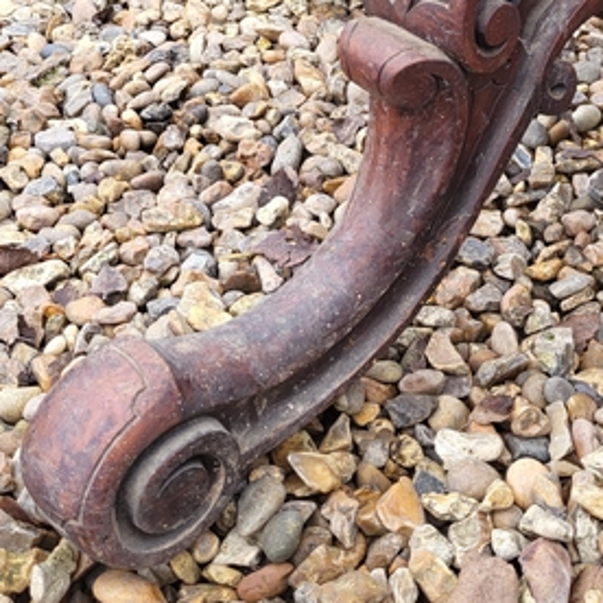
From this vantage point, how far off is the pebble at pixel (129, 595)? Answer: That's 99.2cm.
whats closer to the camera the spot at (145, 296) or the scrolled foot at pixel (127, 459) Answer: Pretty sure it's the scrolled foot at pixel (127, 459).
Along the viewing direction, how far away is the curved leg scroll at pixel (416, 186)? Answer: About 105.6cm from the camera.
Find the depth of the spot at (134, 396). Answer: I'd estimate 96.5cm.
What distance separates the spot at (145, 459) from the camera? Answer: I'd estimate 96.9cm.
